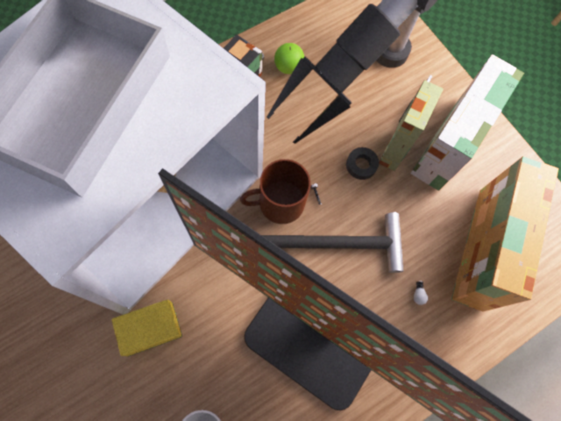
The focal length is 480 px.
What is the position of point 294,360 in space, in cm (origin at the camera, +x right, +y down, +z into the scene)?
(2.5, 25.9, 83.8)

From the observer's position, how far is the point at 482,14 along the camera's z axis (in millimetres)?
2248

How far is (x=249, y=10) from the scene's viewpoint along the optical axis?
2.193 m

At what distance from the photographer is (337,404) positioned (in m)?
0.819

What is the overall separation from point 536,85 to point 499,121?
4.462 feet

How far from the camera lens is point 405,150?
2.893ft

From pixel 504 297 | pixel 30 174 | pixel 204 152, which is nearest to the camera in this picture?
pixel 30 174

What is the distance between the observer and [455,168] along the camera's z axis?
86.4 centimetres

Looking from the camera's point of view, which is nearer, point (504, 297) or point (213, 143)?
point (504, 297)

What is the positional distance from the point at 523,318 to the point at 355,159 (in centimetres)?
42.9

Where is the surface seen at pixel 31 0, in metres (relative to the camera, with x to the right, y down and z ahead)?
(-1.108, -0.936, 2.153)

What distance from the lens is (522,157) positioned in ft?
2.650

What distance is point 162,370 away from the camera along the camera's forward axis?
2.730 ft

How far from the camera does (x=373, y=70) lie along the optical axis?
104.1 cm

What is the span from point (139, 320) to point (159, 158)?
1.116 ft

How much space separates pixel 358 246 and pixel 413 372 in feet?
1.158

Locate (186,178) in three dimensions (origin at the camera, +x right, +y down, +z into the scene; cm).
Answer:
(-18.1, -6.2, 92.9)

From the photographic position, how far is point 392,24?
714 millimetres

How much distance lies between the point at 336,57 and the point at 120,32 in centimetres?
31.4

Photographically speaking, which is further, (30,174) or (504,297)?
(504,297)

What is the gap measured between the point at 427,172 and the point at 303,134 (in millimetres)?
277

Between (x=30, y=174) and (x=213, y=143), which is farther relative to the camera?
(x=213, y=143)

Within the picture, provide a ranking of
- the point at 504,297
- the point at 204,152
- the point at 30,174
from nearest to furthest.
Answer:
1. the point at 30,174
2. the point at 504,297
3. the point at 204,152
